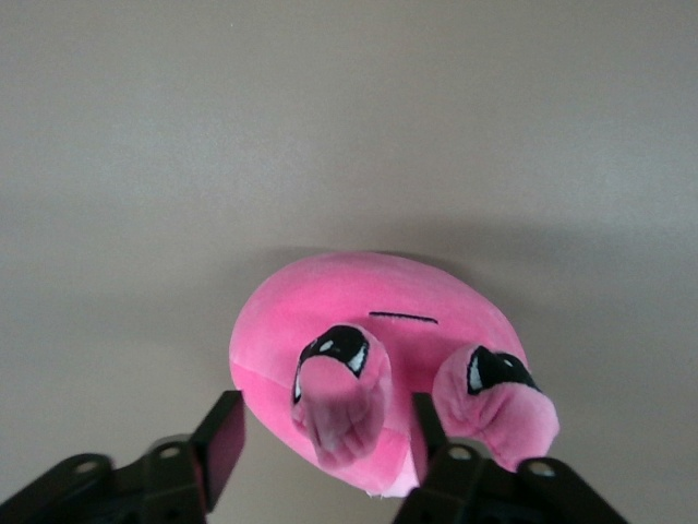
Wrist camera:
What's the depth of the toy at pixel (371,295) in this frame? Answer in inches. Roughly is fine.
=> roughly 8 inches
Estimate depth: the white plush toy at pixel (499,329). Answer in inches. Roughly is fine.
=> This photo doesn't show any white plush toy.
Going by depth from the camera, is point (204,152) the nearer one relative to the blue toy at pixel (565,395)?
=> I can't spot any blue toy.
